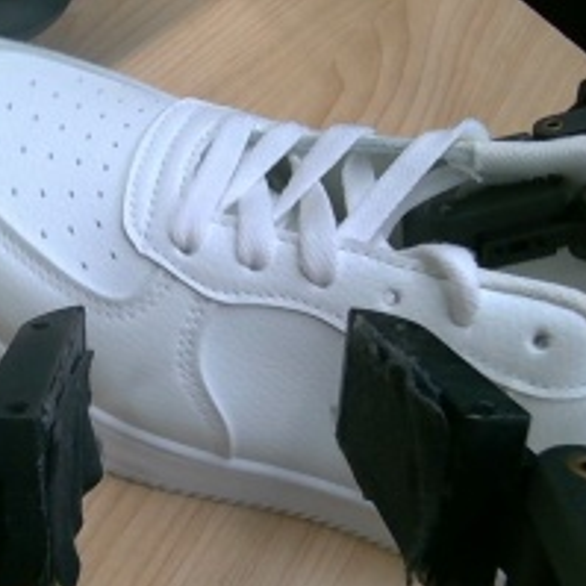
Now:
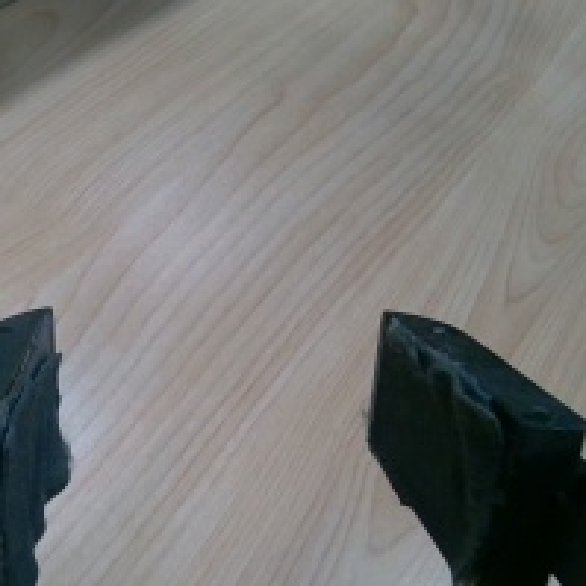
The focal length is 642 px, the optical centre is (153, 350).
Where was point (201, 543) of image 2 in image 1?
out of view
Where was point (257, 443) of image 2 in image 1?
out of view
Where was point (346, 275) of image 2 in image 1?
hidden
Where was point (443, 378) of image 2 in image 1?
on the gripper
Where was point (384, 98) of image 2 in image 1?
hidden
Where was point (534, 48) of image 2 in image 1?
hidden
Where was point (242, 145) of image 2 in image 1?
hidden
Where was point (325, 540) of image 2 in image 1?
out of view
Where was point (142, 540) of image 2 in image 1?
out of view
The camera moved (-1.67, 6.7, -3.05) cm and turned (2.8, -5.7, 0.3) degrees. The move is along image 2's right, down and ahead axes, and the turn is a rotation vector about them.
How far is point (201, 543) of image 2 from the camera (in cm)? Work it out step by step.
In image 1: out of view, so can't triangulate
Estimated depth ≈ 18.0 cm
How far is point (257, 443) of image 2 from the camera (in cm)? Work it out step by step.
In image 1: out of view, so can't triangulate
Estimated depth ≈ 19.9 cm
